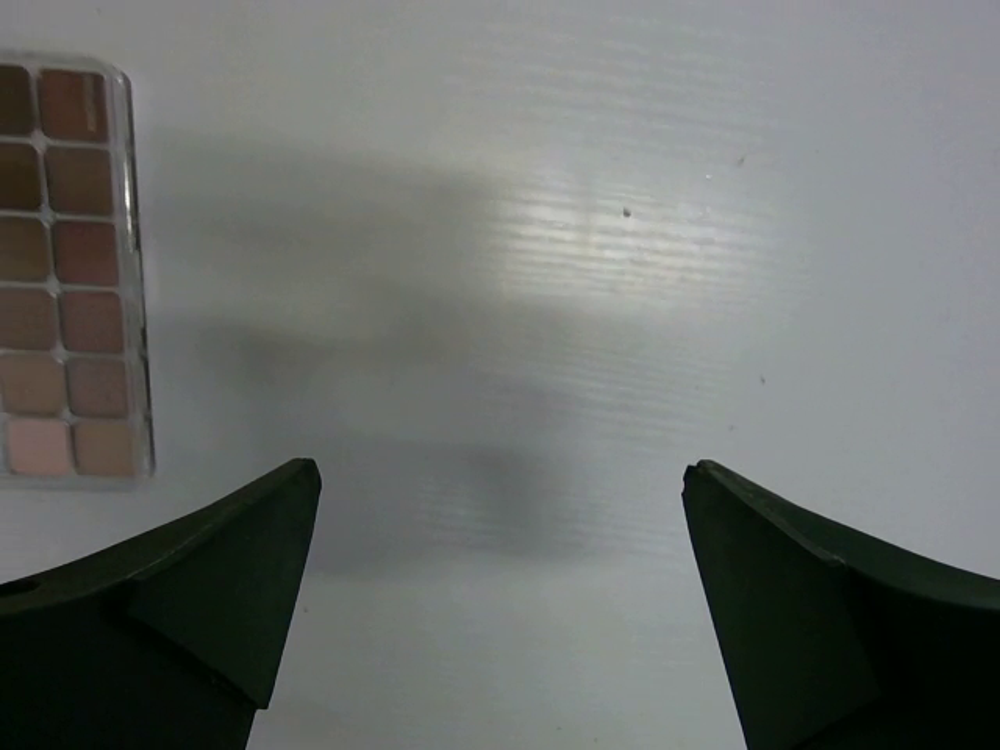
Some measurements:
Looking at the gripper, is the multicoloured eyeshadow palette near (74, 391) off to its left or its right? left
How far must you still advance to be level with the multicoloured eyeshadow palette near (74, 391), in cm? 4.6
